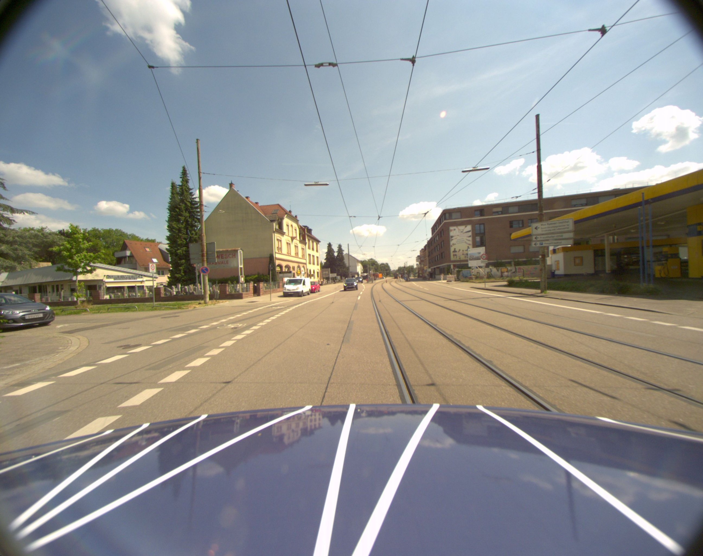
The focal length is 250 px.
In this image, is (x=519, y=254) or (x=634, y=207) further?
(x=519, y=254)

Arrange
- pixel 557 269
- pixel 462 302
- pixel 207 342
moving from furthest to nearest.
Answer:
pixel 557 269
pixel 462 302
pixel 207 342

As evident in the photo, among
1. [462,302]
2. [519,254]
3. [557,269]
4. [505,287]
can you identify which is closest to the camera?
[462,302]

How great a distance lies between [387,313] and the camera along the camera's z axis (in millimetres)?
11214

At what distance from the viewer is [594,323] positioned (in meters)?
7.40

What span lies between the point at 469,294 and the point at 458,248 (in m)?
45.7

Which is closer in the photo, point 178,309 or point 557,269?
point 178,309

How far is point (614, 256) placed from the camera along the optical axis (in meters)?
26.6

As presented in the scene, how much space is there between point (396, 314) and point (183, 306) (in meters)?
15.4

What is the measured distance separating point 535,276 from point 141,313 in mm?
42887

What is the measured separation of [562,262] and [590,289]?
60.8ft

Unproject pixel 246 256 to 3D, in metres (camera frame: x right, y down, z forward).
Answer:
(-16.17, -3.63, 37.48)

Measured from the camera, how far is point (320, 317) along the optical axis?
10748 mm

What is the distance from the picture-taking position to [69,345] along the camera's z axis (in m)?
7.47

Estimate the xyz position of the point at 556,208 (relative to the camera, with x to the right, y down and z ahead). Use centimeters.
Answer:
(4516, -1601, 5468)

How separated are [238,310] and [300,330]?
26.4 feet

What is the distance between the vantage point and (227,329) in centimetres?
878

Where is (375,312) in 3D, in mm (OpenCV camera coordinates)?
(1061, 1487, 11602)

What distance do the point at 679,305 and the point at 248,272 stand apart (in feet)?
131

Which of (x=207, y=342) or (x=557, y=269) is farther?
(x=557, y=269)

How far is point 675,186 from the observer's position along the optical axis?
11974 millimetres

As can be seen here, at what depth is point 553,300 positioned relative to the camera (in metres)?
13.1

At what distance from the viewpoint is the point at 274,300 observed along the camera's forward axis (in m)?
20.9
